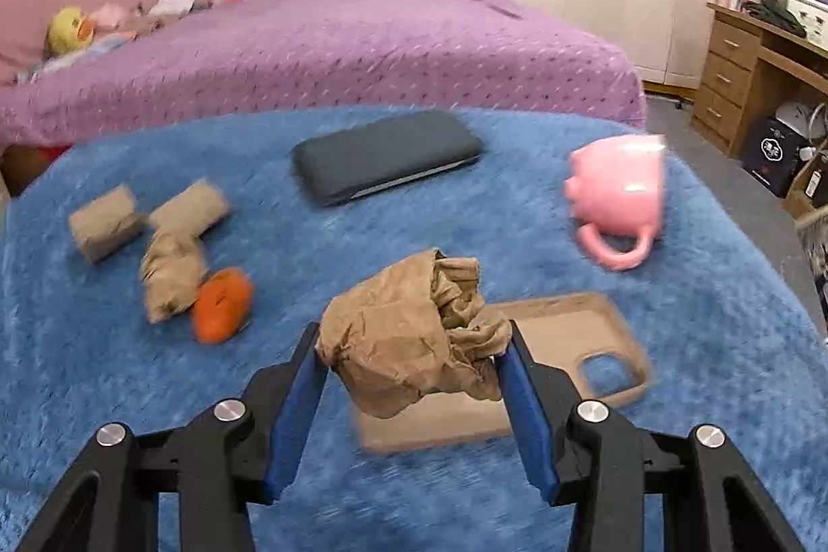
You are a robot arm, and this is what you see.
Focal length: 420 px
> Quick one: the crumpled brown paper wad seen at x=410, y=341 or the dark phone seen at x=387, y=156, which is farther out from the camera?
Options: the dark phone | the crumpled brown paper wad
the dark phone
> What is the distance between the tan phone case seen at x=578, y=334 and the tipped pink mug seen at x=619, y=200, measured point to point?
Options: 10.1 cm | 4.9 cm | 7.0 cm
10.1 cm
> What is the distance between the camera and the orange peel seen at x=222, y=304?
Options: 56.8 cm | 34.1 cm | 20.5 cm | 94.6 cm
20.5 cm
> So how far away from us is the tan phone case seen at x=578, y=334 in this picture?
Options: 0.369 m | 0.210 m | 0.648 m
0.210 m
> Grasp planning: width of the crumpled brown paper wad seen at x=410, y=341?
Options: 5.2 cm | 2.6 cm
5.2 cm
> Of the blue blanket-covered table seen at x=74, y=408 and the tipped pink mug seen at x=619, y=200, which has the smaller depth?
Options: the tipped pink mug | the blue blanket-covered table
the blue blanket-covered table
